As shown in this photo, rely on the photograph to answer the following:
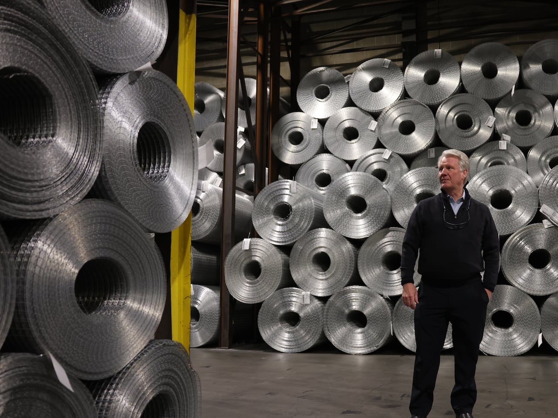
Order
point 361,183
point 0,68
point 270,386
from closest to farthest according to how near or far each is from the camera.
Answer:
point 0,68, point 270,386, point 361,183

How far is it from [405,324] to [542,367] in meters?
1.41

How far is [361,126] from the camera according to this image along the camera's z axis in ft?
24.8

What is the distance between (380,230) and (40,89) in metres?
4.95

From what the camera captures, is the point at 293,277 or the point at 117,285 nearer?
the point at 117,285

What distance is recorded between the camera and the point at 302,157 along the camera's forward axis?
790cm

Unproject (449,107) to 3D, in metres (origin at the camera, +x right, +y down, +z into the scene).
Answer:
(2.06, -1.24, 6.93)

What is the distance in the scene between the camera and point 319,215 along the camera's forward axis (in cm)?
671

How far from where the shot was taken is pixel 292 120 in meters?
8.02

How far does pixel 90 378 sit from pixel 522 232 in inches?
203

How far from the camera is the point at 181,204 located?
2.36m

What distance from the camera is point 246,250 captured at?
633 centimetres

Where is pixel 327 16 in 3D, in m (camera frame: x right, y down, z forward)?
(0.85, -3.37, 10.05)

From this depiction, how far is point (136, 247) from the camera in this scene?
200cm

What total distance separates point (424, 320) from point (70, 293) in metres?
1.88

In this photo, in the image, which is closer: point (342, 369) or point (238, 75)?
point (342, 369)

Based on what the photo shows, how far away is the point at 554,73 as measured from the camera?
7.15 m

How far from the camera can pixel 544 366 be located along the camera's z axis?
496 centimetres

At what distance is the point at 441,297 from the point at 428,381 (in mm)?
428

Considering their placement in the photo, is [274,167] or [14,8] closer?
[14,8]

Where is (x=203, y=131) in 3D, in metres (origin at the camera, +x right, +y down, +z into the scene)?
(-1.09, -1.13, 8.38)

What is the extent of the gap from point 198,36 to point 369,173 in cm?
511

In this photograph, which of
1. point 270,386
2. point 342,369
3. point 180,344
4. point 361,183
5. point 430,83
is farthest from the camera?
point 430,83
